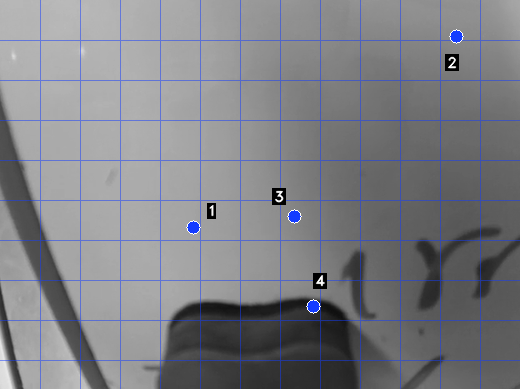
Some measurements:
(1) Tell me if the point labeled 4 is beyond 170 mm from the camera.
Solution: no
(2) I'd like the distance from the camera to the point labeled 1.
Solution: The depth of the point labeled 1 is 77 mm.
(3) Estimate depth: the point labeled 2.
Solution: The distance between the lens and the point labeled 2 is 64 mm.
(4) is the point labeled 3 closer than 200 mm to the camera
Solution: yes
